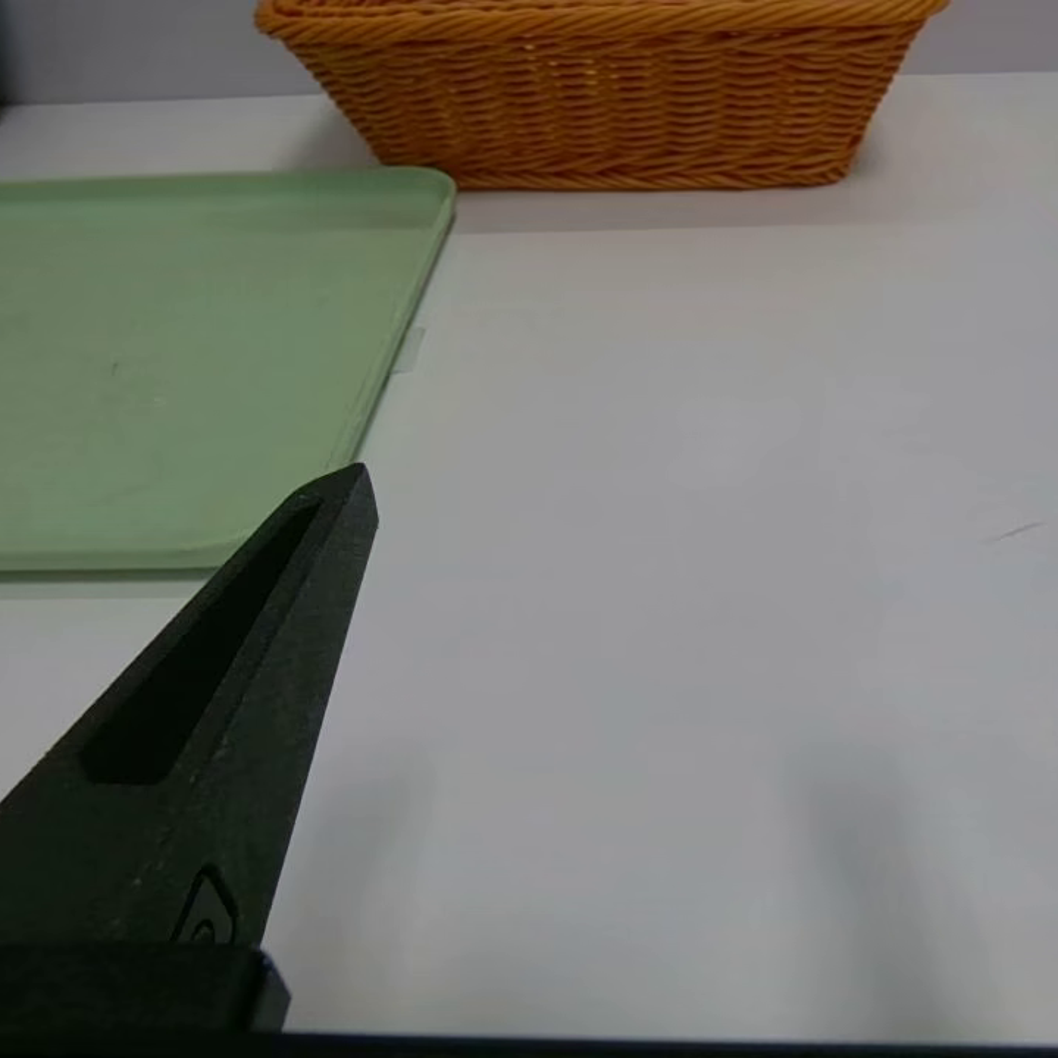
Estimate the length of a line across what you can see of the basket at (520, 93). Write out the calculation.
Physical span ≈ 24.3 cm
Edges: (329, 94), (882, 94)
Span in pixels = 882 - 329 = 553 px
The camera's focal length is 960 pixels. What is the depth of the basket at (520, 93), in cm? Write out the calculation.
Depth = focal length * physical span / span in pixels = 960 * 24.3 / 553 = 42.2 cm
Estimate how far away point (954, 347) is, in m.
0.343
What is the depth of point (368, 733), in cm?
22.6
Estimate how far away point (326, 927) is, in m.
0.191
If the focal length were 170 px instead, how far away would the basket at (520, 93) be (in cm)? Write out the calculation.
Depth = focal length * physical span / span in pixels = 170 * 24.3 / 553 = 7.5 cm
